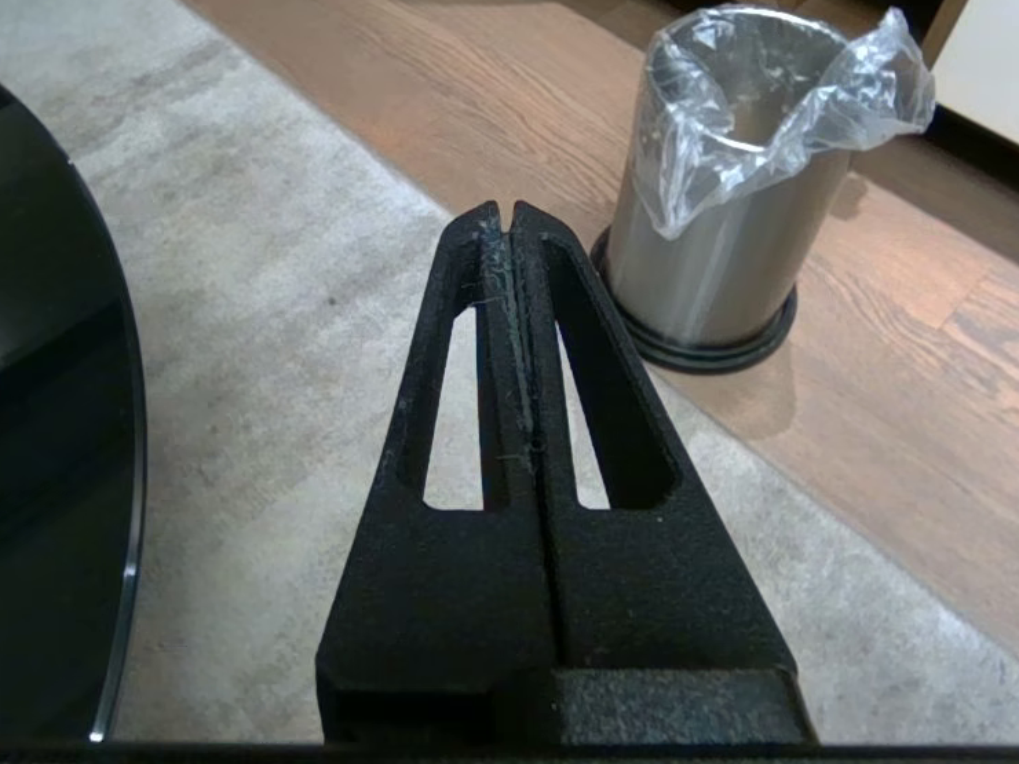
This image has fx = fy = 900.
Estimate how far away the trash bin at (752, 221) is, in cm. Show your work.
Physical span ~ 36.0 cm
Endpoints: (712, 373), (807, 19)
Span in the image = sqrt((807 - 712)**2 + (373 - 19)**2) = 367 px
Depth = focal length * physical span / span in the image = 900 * 36.0 / 367 = 88.3 cm
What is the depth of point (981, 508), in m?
0.852
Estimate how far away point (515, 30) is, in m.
1.342
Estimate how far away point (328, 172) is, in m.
1.145
